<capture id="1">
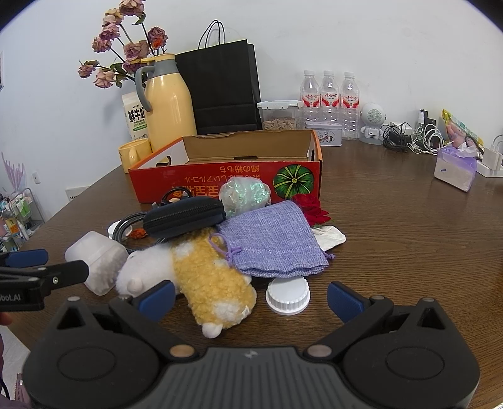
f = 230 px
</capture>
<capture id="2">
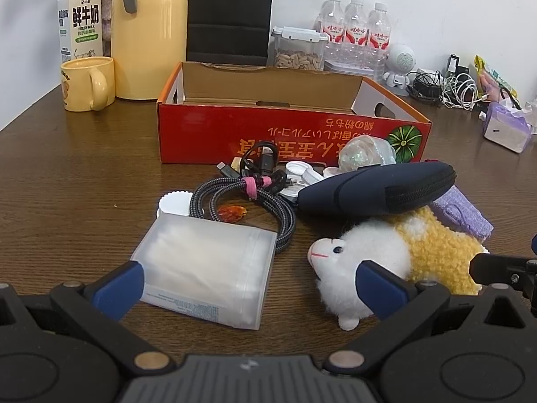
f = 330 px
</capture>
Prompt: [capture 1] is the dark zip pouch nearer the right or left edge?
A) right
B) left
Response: B) left

